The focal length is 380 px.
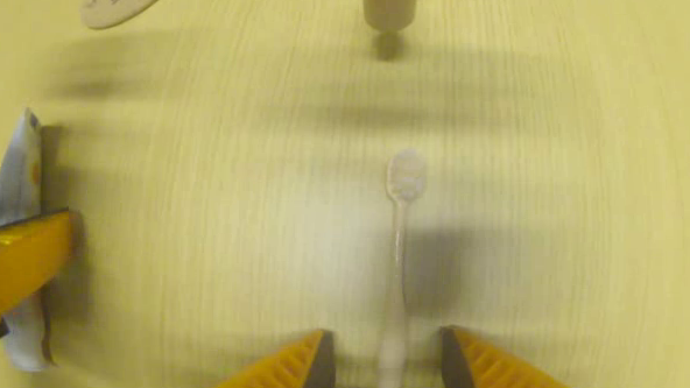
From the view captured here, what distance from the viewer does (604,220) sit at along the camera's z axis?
0.132 m

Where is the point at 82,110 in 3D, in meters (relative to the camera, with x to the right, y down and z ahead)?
(-0.159, -0.054, 0.176)

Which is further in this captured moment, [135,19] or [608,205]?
[135,19]

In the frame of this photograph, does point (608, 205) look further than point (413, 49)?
No

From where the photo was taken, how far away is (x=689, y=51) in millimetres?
137

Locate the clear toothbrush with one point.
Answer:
(395,301)

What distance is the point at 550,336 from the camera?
0.128 metres

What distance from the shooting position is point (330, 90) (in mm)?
158

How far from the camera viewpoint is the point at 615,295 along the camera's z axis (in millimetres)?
126

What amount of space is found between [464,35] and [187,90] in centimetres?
13.8

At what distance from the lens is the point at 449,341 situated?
12.8 centimetres

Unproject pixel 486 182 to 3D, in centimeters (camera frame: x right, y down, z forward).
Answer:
(5.7, -0.5, 14.2)

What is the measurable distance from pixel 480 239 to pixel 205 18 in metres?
0.189

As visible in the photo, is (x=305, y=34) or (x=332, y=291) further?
(x=305, y=34)

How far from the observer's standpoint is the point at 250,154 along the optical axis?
15.7 centimetres

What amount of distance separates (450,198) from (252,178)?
0.270ft

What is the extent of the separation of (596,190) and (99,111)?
0.843 ft

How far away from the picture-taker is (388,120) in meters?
0.152
